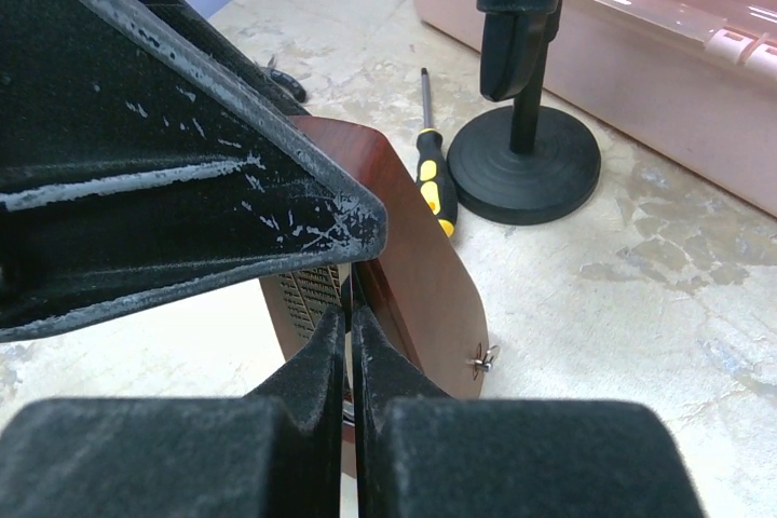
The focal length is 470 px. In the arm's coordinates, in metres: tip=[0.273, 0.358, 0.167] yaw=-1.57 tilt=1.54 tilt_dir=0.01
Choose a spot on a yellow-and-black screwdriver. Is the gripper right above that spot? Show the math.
Yellow-and-black screwdriver: pixel (432, 180)
Where the gripper would land: (349, 314)
Offset right in the image ≈ 0.031 m
Offset up in the image ≈ 0.166 m
Image right, in the arm's axes = (cos(yaw), sin(yaw)) = (cos(-1.57), sin(-1.57)) = (0.001, -1.000)
Image up, in the arm's axes = (-sin(yaw), cos(yaw)) = (1.000, 0.001)
Move = offset right × image right + offset up × image up = 0.031 × (0.001, -1.000) + 0.166 × (1.000, 0.001) = (0.166, -0.031) m
Goal = tip + move = (0.273, 0.358) + (0.166, -0.031) = (0.439, 0.327) m
Length of the move = √(0.166² + (-0.031)²) = 0.169 m
Lined up (within 0.02 m)? 0.169 ≥ 0.02, so no
